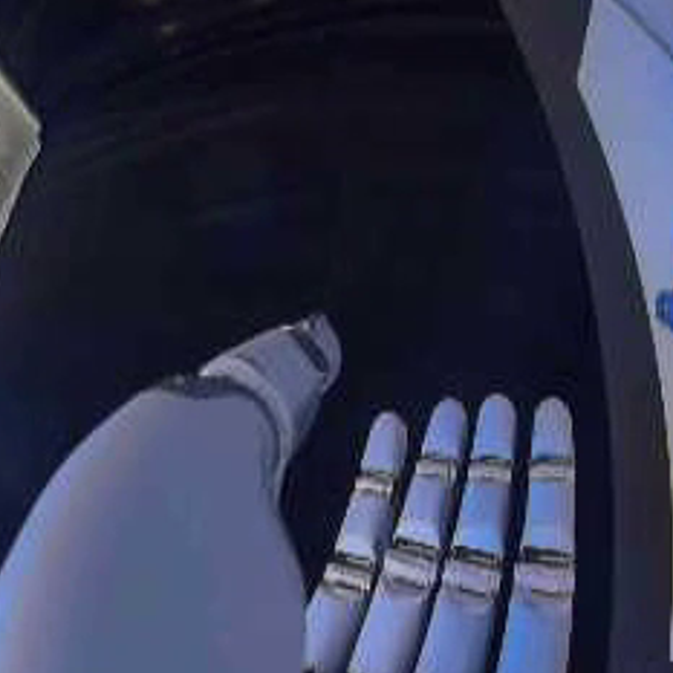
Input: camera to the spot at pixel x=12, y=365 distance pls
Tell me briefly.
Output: 923 mm from the camera.
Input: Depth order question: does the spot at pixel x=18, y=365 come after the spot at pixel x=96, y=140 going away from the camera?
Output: no
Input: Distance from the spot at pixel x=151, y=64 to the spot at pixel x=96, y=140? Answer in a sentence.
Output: It's about 333 mm.
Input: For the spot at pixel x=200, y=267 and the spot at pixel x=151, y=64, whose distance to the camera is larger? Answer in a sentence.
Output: The more distant is the spot at pixel x=151, y=64.
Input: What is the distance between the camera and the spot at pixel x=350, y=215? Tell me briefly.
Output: Looks like 831 mm.
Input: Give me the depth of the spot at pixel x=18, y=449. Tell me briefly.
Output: About 791 mm.
